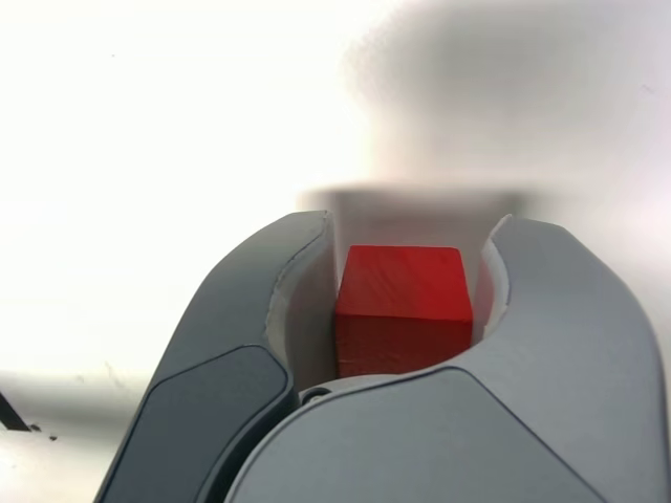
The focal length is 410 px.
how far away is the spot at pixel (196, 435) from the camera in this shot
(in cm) 6.3
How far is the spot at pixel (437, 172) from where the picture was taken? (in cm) 15.3
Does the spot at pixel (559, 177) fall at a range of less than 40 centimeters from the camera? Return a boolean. true
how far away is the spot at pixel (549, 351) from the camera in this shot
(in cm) 6.5
